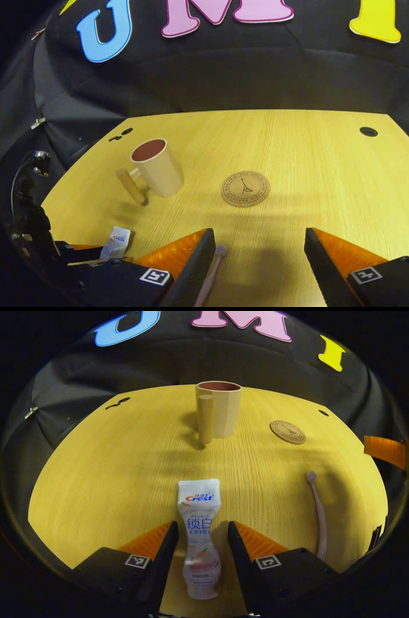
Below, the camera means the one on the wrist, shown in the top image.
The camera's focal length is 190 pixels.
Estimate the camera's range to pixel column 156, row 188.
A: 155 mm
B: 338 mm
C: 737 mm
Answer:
B
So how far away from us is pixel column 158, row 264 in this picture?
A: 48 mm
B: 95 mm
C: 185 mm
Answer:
B
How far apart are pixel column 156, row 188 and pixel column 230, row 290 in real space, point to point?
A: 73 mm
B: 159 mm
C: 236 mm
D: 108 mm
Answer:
C
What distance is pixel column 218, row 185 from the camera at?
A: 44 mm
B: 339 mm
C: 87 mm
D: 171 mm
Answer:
B
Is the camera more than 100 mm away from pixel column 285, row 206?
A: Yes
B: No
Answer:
A
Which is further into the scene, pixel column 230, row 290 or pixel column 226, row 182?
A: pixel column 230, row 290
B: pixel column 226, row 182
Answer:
B
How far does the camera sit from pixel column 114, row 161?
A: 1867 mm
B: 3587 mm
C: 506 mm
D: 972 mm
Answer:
C
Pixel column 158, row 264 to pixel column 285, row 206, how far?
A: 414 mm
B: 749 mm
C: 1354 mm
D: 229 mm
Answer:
D
